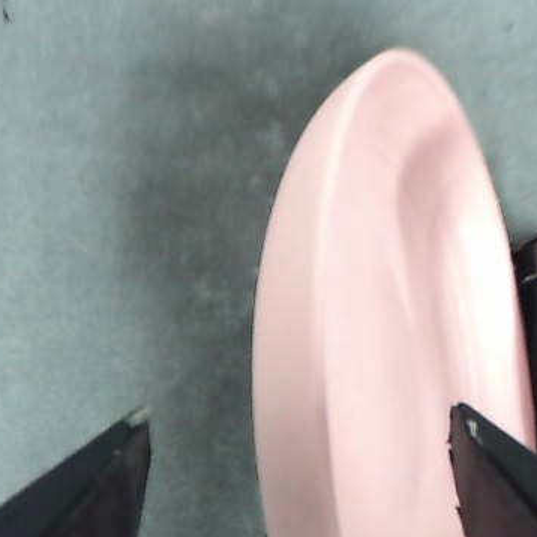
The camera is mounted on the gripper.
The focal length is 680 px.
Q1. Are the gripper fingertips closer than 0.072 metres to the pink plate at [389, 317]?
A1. No.

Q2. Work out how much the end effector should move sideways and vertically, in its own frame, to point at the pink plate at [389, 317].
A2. Right 0.030 metres, down 0.032 metres.

